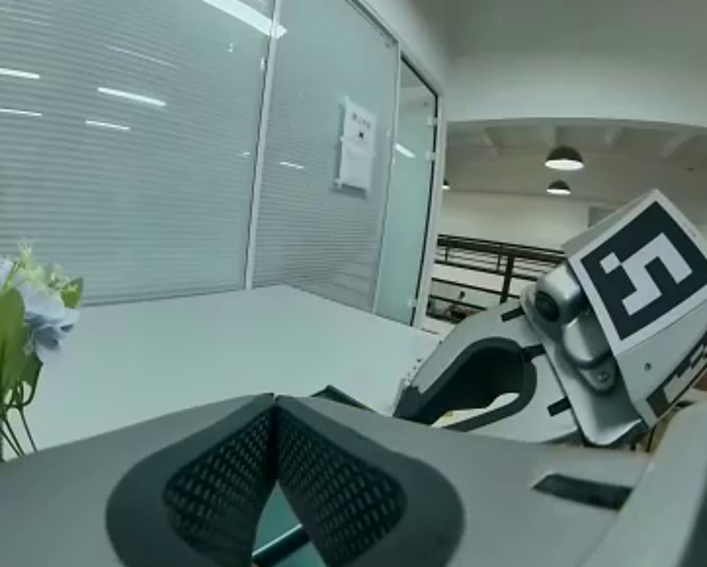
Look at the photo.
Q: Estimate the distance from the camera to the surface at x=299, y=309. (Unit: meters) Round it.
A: 1.01 meters.
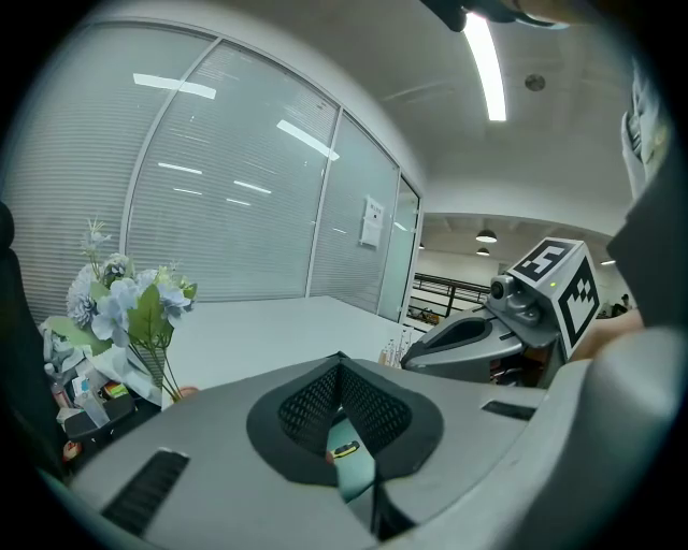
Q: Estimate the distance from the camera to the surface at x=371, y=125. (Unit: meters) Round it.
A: 1.34 meters.
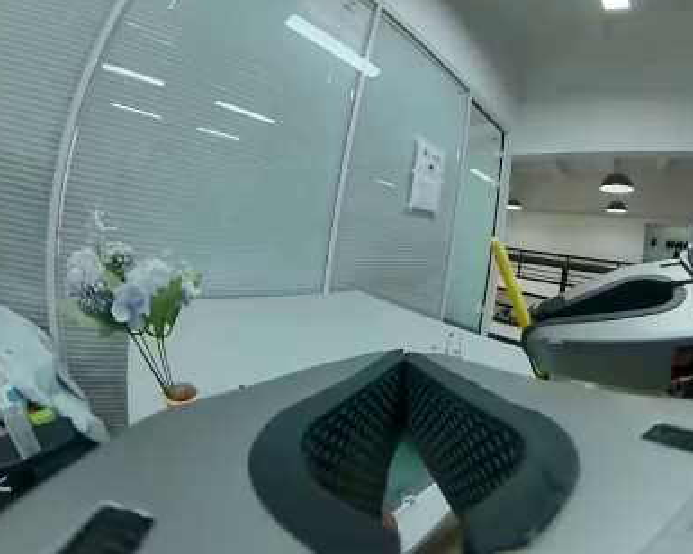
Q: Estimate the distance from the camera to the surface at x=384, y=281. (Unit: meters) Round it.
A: 1.65 meters.
